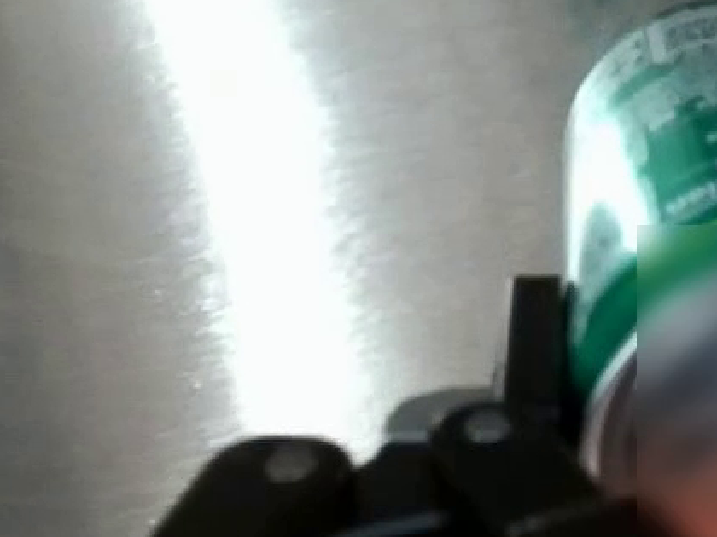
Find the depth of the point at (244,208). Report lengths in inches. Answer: 9.7
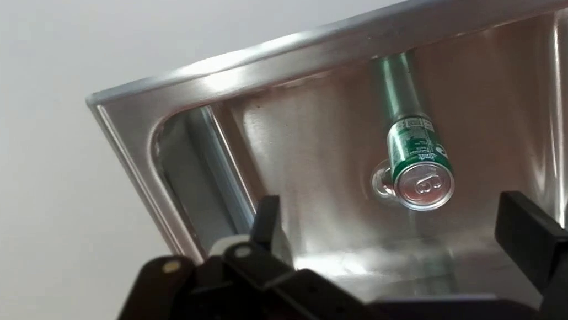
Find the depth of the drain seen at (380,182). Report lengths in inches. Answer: 18.2
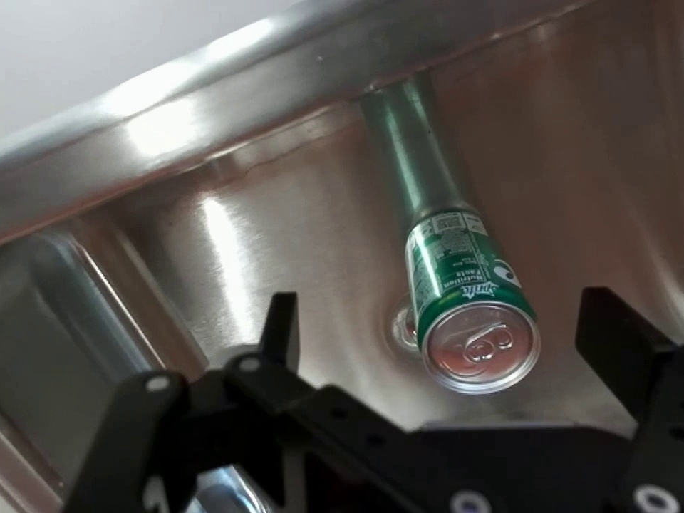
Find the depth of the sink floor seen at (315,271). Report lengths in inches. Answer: 12.9
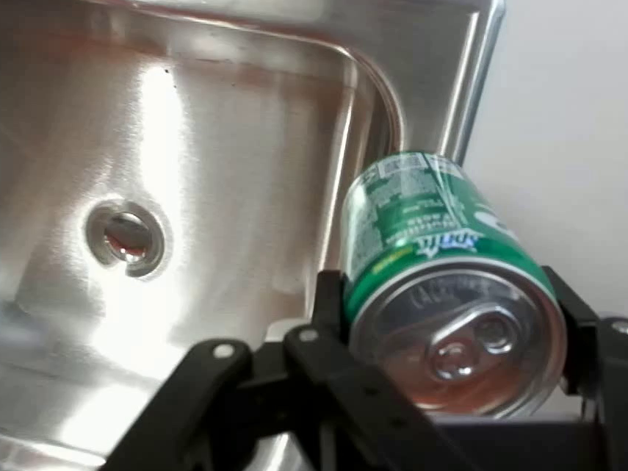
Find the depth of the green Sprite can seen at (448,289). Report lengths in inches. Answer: 5.1
